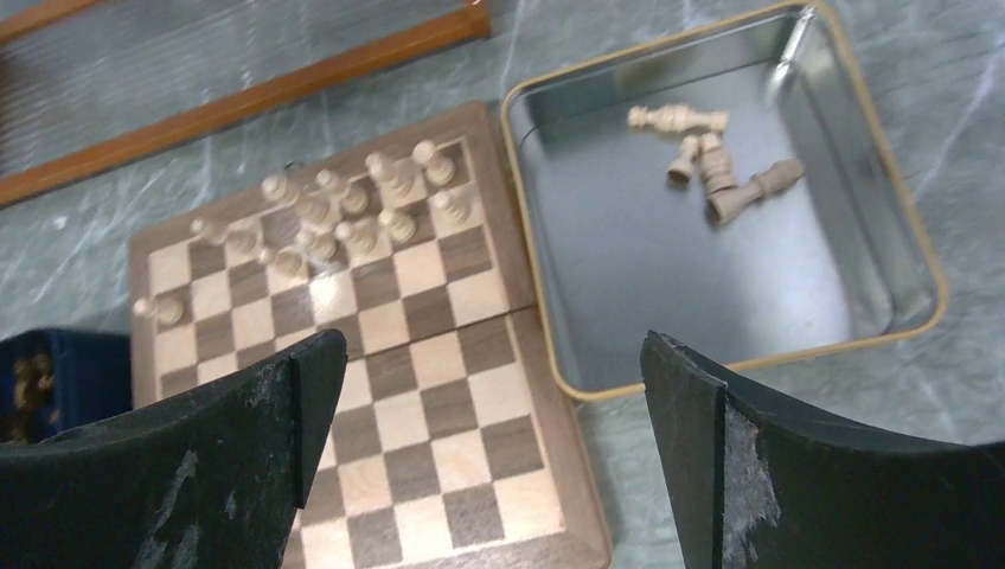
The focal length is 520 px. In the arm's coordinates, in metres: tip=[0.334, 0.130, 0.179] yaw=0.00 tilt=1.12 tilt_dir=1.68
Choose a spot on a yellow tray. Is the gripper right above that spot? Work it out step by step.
Yellow tray: at (711, 285)
Where the gripper would land: (555, 373)
Error right in the image ≈ 0.085 m
Error up in the image ≈ 0.053 m
Image right, in the arm's axes = (cos(yaw), sin(yaw)) = (cos(0.00), sin(0.00)) = (1.000, 0.000)
Image up, in the arm's axes = (-sin(yaw), cos(yaw)) = (0.000, 1.000)
Move = error right × image right + error up × image up = 0.085 × (1.000, 0.000) + 0.053 × (0.000, 1.000) = (0.085, 0.053) m
Goal = tip + move = (0.334, 0.130) + (0.085, 0.053) = (0.419, 0.183) m
Length of the move = √(0.085² + 0.053²) = 0.100 m
Lined up (within 0.02 m)? 0.100 ≥ 0.02, so no
